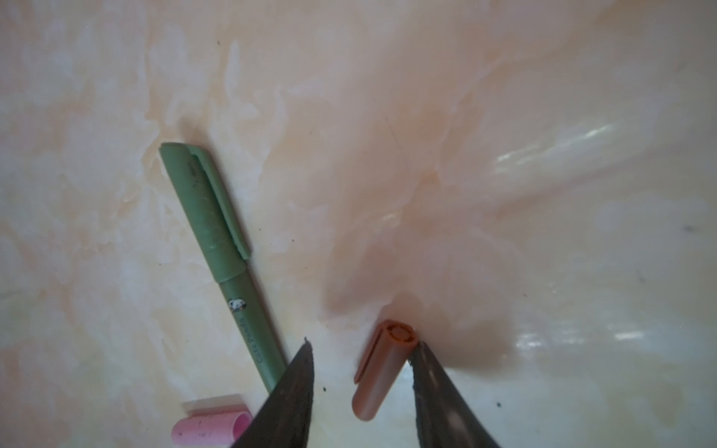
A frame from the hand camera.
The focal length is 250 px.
In end-effector terms, how much left/right and up/down until the tool tip points at the dark green pen at (190, 165)? 69 millimeters to the left, then 58 millimeters up
How far apart are the fingertips and the brown cap at (394, 339)? Around 15 millimeters
With 93 millimeters more along my pointing direction, would I still be short of the dark green pen at (190, 165)? No
